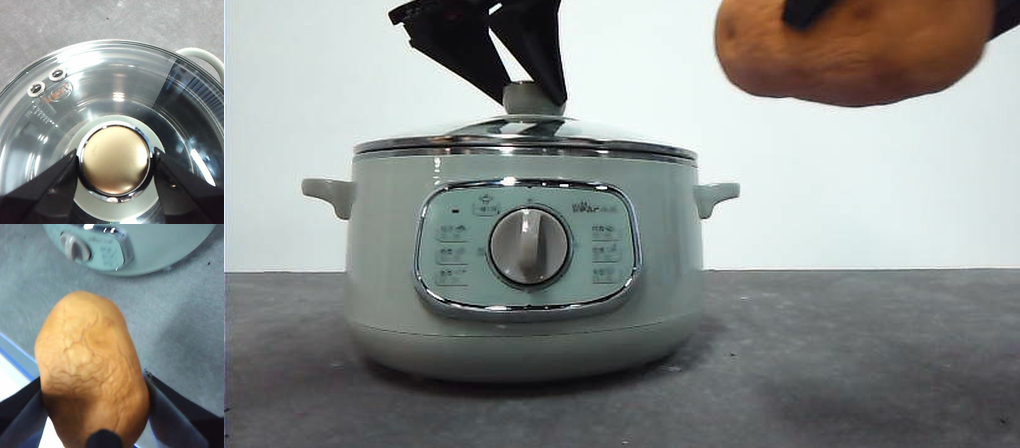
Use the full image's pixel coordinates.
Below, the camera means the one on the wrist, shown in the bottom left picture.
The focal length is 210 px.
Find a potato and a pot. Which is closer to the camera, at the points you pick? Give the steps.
Potato: pixel (93, 364), depth ≈ 8.9 cm
Pot: pixel (135, 243), depth ≈ 22.4 cm
Compare the depths: 8.9 < 22.4
Answer: potato
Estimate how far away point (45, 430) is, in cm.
29.1
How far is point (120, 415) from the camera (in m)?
0.085
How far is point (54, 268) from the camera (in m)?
0.346
